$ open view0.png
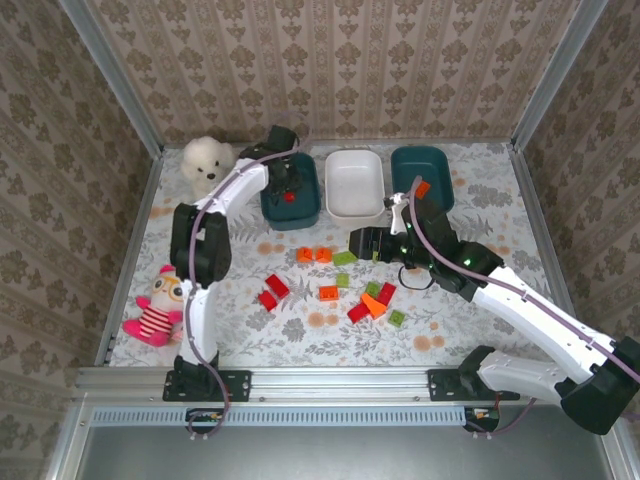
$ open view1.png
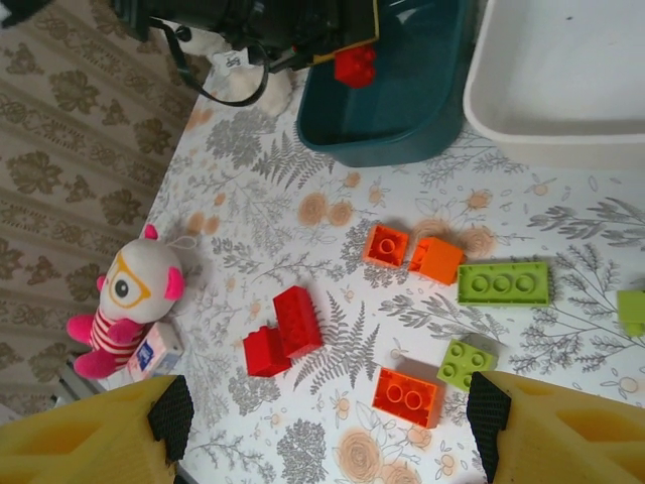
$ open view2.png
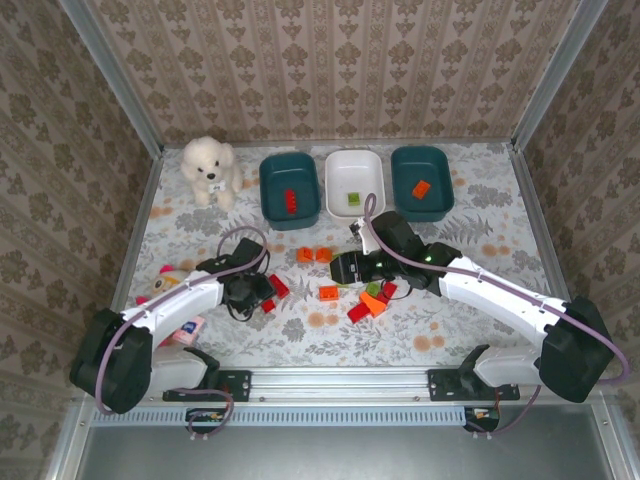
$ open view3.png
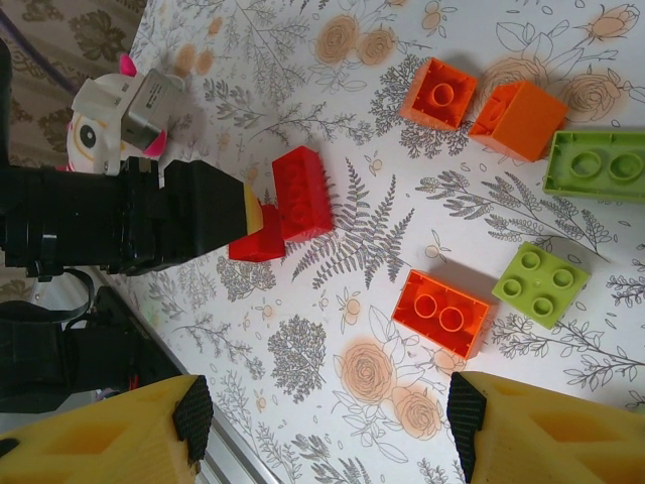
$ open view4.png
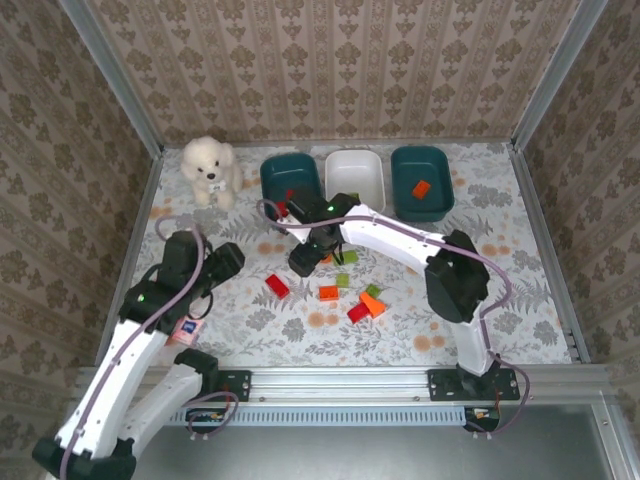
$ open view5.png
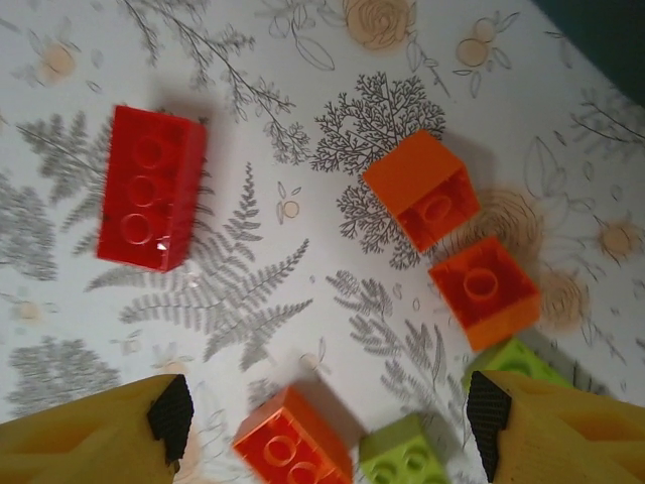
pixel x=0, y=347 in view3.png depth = 310 mm.
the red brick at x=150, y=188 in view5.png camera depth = 160 mm.
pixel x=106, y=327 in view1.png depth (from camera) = 507 mm.
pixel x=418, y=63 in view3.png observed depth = 265 mm.
